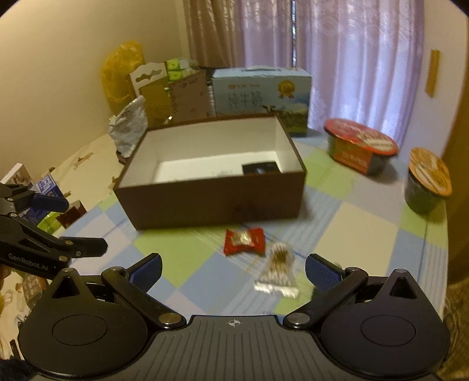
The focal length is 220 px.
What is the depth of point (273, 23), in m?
1.106
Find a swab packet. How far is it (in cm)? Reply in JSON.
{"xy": [277, 271], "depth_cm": 32.5}
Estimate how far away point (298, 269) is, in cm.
34.8
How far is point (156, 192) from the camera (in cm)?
36.1
